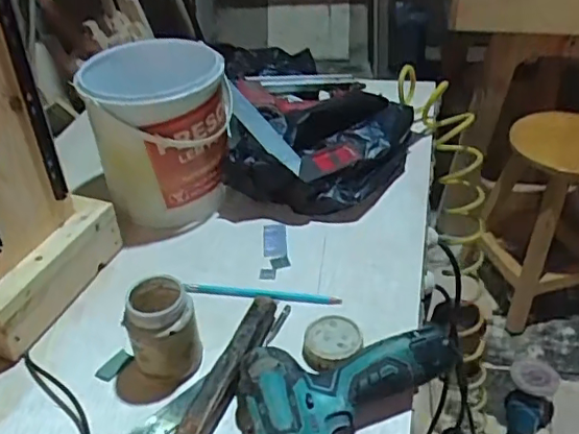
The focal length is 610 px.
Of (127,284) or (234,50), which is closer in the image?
(127,284)

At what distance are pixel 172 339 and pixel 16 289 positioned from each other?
0.183 meters

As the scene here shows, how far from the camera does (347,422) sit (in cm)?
53.0

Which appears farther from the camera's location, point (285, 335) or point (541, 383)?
point (541, 383)

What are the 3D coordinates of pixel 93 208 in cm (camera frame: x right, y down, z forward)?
(-23.4, -1.1, 72.5)

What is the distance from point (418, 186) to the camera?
0.883 m

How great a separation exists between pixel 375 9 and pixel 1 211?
154.7cm

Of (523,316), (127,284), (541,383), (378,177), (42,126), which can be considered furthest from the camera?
(523,316)

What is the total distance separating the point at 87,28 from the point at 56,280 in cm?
86.7

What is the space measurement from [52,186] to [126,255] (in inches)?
5.40

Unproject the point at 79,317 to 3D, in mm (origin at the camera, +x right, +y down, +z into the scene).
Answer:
(-243, 116, 704)

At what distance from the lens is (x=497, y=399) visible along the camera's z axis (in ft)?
5.019

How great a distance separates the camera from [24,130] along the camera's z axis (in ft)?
2.026

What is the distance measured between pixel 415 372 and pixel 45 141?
1.456 ft

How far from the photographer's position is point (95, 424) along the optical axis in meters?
0.566

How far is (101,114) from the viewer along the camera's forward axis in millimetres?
719

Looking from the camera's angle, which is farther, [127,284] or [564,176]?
[564,176]

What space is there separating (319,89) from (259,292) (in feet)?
1.500

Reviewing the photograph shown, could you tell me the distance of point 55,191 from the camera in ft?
2.227

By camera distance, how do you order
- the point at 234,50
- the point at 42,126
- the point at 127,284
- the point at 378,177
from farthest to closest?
the point at 234,50
the point at 378,177
the point at 127,284
the point at 42,126

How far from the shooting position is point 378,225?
0.782 metres

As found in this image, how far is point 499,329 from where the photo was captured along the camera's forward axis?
5.424 feet

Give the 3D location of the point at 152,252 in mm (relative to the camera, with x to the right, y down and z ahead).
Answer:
(-172, 45, 768)
